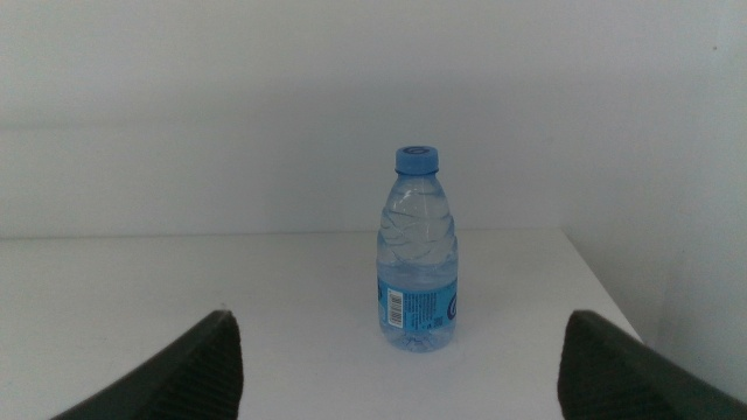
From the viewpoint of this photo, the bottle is 40 centimetres away.
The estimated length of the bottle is 16 centimetres.
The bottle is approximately 6 centimetres in width.
